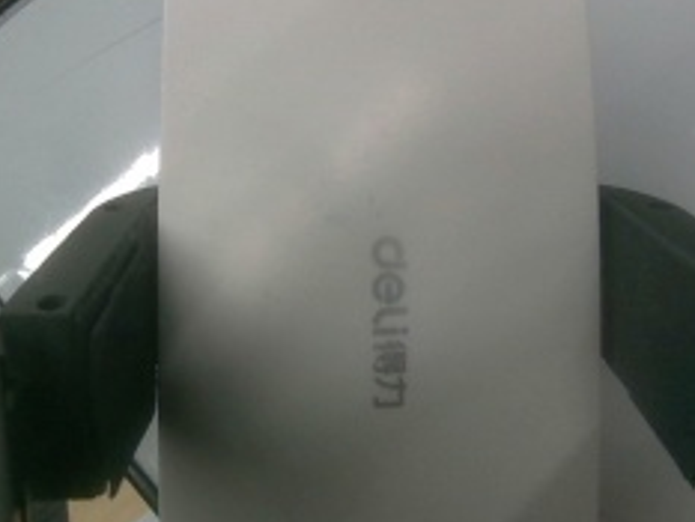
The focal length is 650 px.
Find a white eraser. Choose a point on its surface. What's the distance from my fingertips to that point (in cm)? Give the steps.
Where the fingertips would meet: at (371, 231), depth: about 11.4 cm
White eraser: at (377, 201), depth: about 8.5 cm
Forward = object depth - fingertip depth = 8.5 - 11.4 = -2.9 cm
Right of the fingertips: about -0.2 cm
Down from the fingertips: about -0.6 cm
Distance = sqrt(forward^2 + right^2 + down^2) = sqrt((-2.9)^2 + (-0.2)^2 + (-0.6)^2) = 3.0 cm
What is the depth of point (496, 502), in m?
0.084
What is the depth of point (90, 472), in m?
0.069
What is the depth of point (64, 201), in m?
0.117
